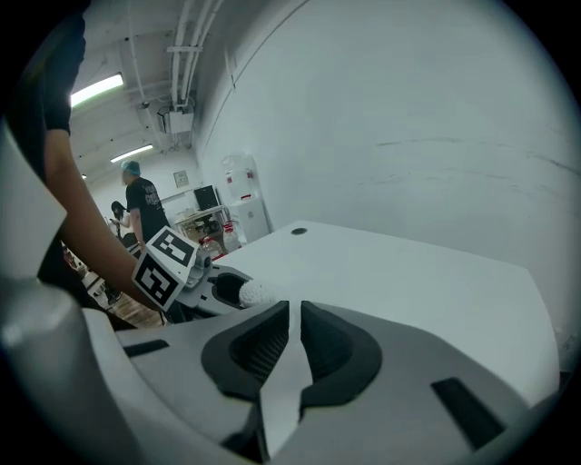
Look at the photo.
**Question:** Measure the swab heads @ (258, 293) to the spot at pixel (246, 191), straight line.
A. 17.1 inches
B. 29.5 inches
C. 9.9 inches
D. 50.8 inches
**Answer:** D

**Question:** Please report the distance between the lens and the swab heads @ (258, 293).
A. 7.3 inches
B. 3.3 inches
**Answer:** A

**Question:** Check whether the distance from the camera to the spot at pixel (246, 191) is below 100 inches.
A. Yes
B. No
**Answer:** A

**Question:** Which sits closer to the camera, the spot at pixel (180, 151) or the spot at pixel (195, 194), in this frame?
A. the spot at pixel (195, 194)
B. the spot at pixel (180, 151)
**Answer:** A

